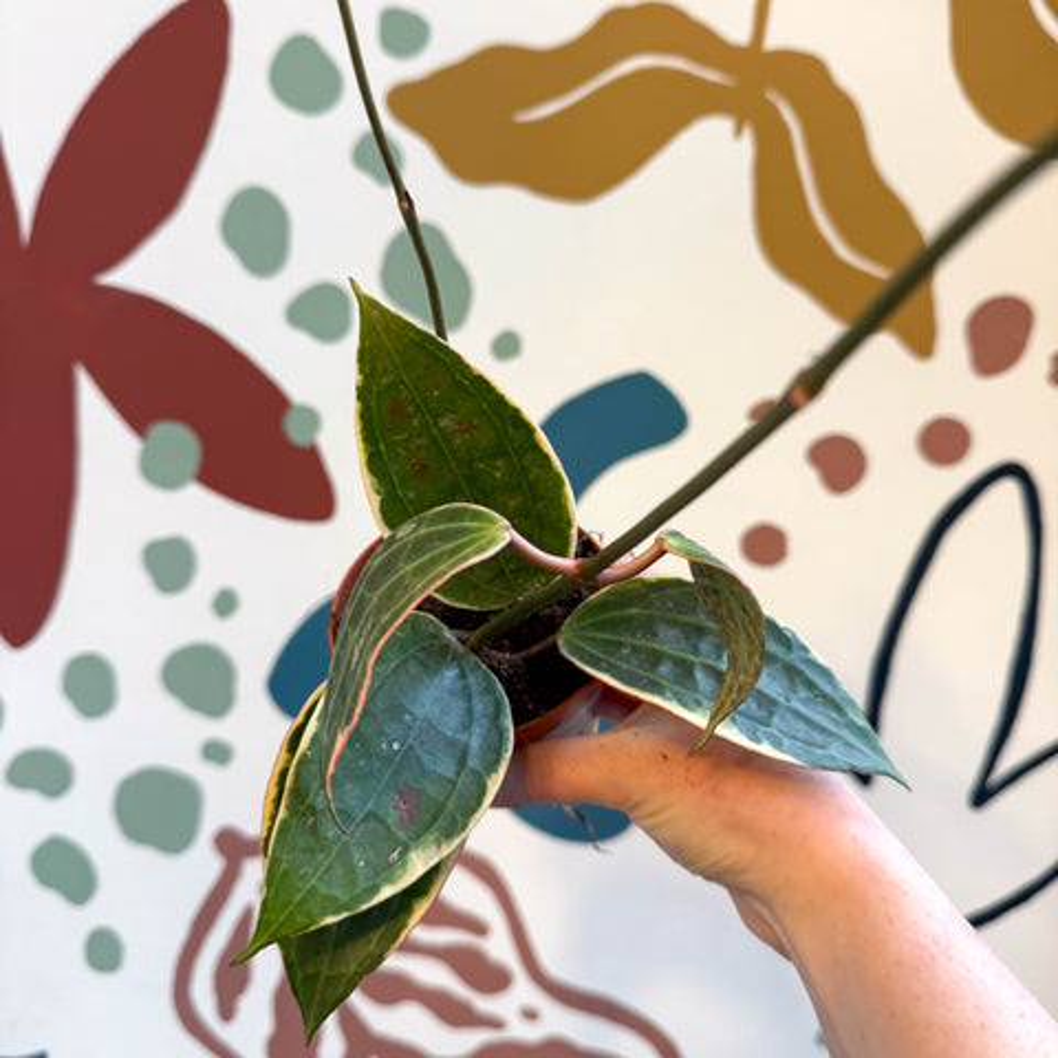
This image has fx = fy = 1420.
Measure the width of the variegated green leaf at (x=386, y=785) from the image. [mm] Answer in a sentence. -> I'd say 67 millimeters.
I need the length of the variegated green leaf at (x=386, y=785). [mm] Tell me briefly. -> Best guess, 135 millimeters.
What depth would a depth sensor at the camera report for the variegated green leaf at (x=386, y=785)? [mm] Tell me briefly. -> About 501 millimeters.
